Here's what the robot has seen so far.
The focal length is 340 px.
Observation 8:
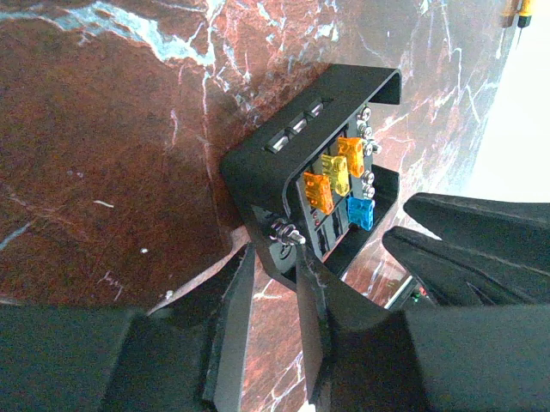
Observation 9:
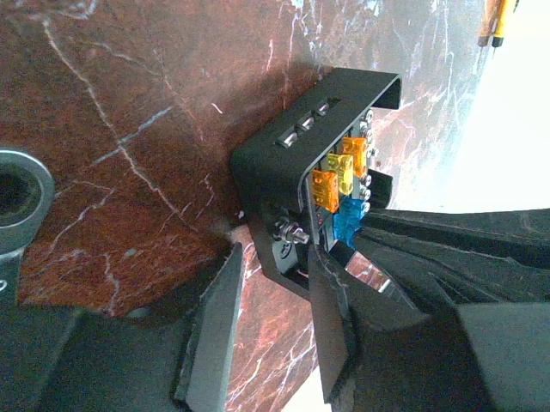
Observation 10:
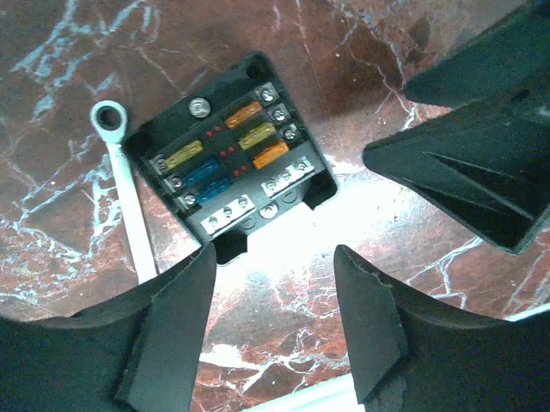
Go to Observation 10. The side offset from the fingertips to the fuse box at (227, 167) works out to 2 centimetres left.
